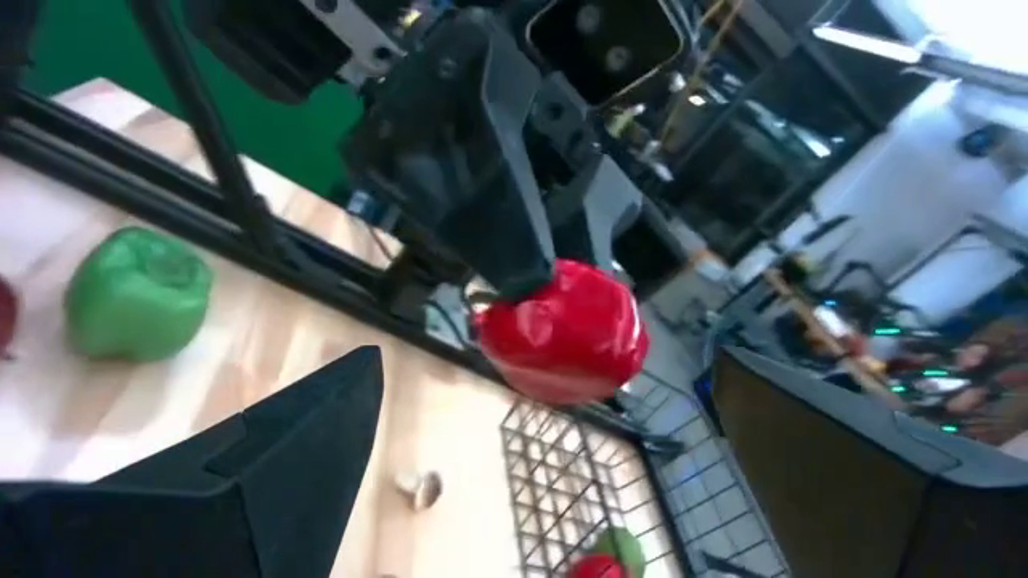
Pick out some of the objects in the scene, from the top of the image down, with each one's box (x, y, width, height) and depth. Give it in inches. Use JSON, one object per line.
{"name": "green fruit", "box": [64, 226, 148, 135], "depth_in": 12.0}
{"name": "small silver metal object", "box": [394, 470, 49, 41], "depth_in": 15.7}
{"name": "green fruit", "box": [591, 527, 55, 51], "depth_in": 18.2}

